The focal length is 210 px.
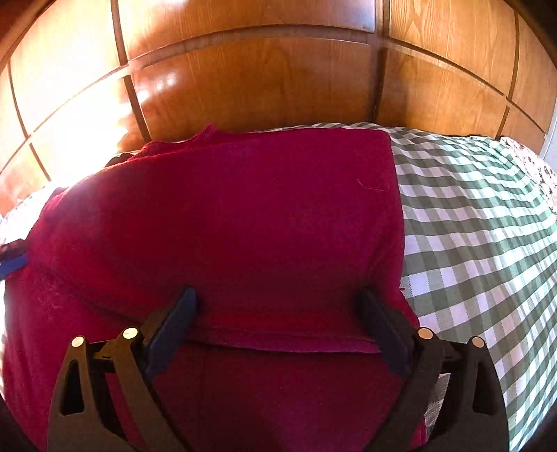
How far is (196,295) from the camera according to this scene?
0.117m

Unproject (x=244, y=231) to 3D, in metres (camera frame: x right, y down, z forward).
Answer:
(-0.022, -0.001, 0.135)

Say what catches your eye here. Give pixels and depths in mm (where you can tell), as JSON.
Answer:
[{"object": "green-and-white checked cloth", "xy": [480, 222]}, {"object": "wooden panelled headboard", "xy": [261, 80], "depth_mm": 252}, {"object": "dark red garment", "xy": [226, 216], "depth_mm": 141}]

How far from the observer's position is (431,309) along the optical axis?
12.1cm

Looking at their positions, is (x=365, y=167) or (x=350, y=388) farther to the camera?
(x=365, y=167)

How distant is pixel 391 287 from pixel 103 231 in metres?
0.226

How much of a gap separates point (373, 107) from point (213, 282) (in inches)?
13.70

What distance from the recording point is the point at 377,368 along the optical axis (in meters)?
0.093

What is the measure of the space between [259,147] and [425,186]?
181 mm

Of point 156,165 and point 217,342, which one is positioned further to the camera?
point 156,165

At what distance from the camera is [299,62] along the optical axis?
9.09 inches

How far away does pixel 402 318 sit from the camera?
0.265ft

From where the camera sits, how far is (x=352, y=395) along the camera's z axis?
0.282ft

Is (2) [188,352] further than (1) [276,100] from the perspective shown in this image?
No

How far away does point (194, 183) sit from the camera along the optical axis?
153 mm

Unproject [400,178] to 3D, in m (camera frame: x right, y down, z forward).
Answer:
(0.130, -0.059, 0.200)

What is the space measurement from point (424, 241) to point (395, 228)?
0.058 metres

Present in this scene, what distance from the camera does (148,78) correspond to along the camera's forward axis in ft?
0.715
